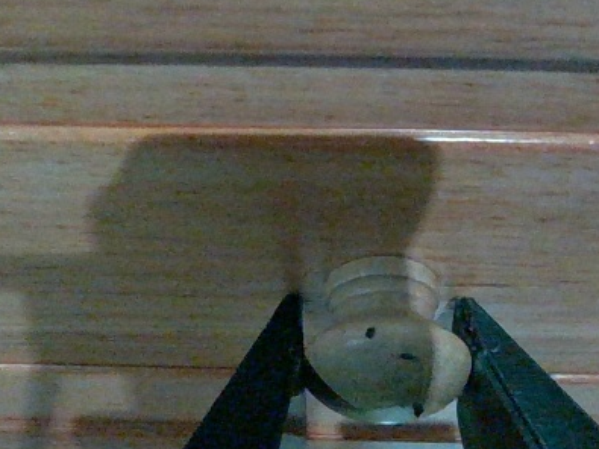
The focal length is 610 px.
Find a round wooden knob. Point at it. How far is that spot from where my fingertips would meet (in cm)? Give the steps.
Where the fingertips would meet: at (375, 319), depth: about 10.2 cm
Round wooden knob: at (384, 352), depth: about 8.0 cm
Forward = object depth - fingertip depth = 8.0 - 10.2 = -2.2 cm
Right of the fingertips: about -0.1 cm
Down from the fingertips: about 0.0 cm
Distance = sqrt(forward^2 + right^2 + down^2) = sqrt((-2.2)^2 + (-0.1)^2 + 0.0^2) = 2.2 cm
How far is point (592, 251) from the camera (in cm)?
8.5
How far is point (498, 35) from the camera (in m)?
0.063
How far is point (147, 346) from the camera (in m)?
0.111
